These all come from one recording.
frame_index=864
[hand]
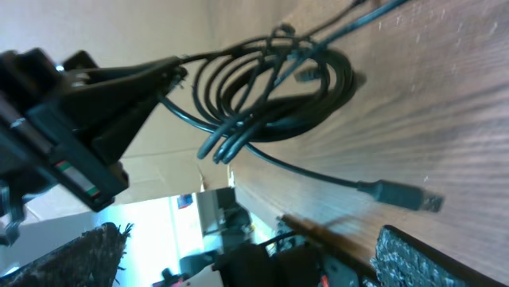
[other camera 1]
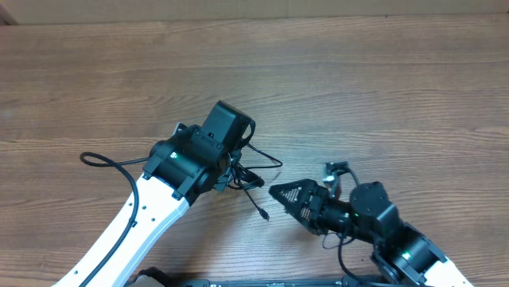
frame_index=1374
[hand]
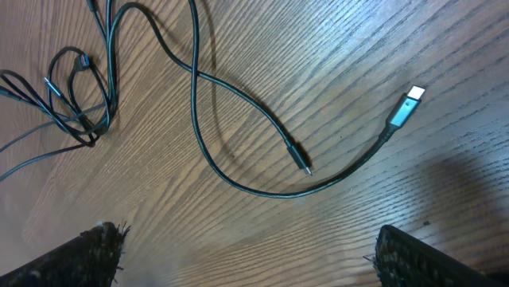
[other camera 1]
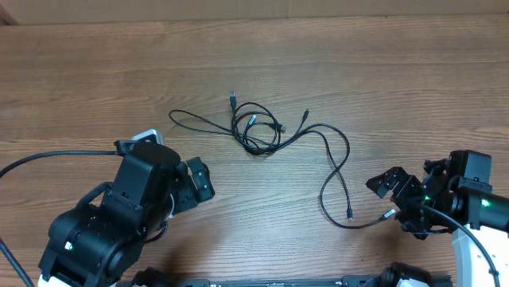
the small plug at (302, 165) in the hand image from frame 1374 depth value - 22.2 cm
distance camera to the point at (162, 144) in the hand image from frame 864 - 86.2 cm
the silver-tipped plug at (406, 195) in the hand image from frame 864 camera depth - 25.7 cm
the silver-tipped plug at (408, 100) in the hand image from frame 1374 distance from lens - 16.0 cm
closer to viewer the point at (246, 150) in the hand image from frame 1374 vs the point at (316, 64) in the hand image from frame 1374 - the point at (316, 64) in the hand image from frame 1374
